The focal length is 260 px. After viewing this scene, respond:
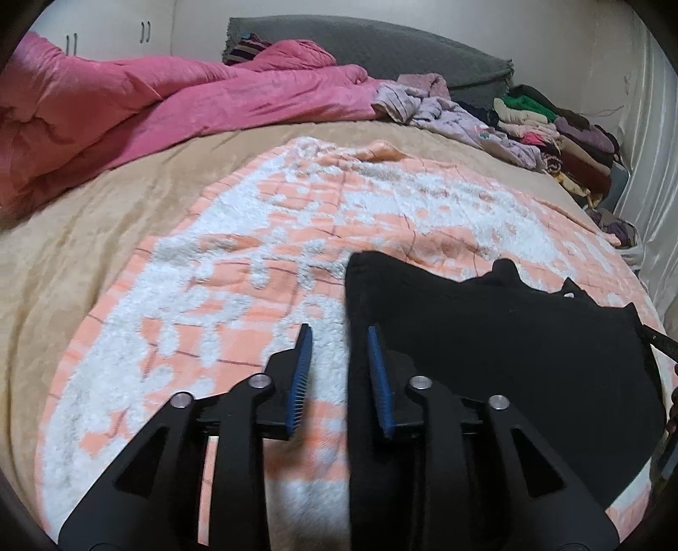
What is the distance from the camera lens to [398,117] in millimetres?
733

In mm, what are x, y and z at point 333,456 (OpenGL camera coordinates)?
(-3, -97, -111)

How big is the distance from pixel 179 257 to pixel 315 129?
505 millimetres

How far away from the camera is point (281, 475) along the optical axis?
9.5cm

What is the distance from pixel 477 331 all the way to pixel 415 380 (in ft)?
0.30

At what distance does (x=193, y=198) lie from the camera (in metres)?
0.28

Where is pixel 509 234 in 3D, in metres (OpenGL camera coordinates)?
(0.232, 0.050, -0.299)

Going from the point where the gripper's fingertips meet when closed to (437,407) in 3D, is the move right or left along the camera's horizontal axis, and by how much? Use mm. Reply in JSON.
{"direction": "right", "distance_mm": 29}

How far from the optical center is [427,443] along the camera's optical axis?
0.05 meters

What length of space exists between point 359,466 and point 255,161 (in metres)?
0.40

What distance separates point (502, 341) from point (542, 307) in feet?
0.26

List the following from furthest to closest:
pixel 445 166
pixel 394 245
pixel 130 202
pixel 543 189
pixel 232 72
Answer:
pixel 232 72
pixel 543 189
pixel 445 166
pixel 130 202
pixel 394 245

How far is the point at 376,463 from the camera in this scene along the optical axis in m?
0.10

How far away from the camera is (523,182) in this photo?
56.6cm

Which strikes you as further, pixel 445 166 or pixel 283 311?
pixel 445 166

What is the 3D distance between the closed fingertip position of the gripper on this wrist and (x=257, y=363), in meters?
0.05

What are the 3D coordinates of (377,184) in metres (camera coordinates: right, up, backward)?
(0.052, 0.116, -0.334)

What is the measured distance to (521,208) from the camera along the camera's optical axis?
37.0cm

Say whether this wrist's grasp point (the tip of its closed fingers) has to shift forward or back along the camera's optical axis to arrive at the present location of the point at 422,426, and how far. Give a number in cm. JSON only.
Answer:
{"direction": "back", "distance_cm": 6.9}

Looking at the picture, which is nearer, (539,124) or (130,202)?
(130,202)

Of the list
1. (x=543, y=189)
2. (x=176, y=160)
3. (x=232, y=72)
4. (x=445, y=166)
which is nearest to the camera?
(x=176, y=160)

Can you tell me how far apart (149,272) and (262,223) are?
118 millimetres

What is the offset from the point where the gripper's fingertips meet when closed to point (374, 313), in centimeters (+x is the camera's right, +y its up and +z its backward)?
(2.0, 1.0, -1.7)

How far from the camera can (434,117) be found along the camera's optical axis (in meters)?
0.78

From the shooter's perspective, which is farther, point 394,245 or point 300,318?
point 394,245

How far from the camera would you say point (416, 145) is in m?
0.57

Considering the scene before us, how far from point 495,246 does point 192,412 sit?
0.31 meters
